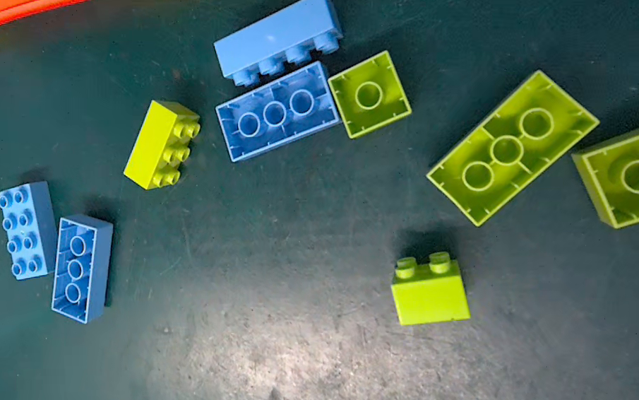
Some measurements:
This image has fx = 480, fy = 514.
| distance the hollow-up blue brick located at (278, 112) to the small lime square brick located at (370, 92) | 5.0 centimetres |
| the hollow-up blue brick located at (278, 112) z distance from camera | 27.1 centimetres |
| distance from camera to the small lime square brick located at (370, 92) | 25.9 centimetres |
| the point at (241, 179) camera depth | 29.4 centimetres |
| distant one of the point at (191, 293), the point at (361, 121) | The point at (191, 293) |
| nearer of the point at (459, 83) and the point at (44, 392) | The point at (459, 83) |
